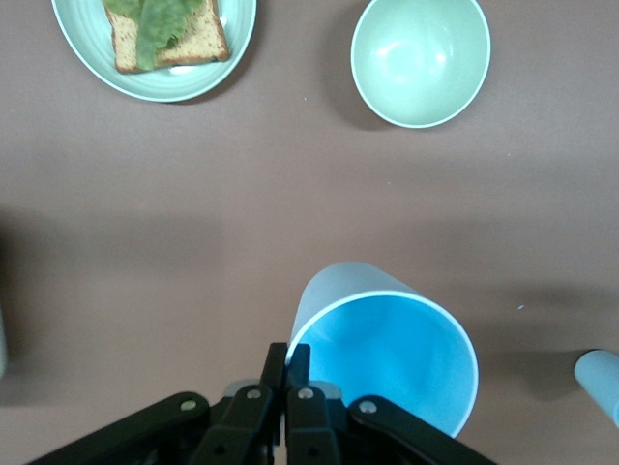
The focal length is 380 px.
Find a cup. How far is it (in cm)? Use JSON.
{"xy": [381, 339], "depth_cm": 22.4}
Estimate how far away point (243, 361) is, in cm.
49.9
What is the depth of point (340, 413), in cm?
11.5
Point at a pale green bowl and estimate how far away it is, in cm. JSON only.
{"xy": [420, 53], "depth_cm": 39.8}
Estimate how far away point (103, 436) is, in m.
0.096
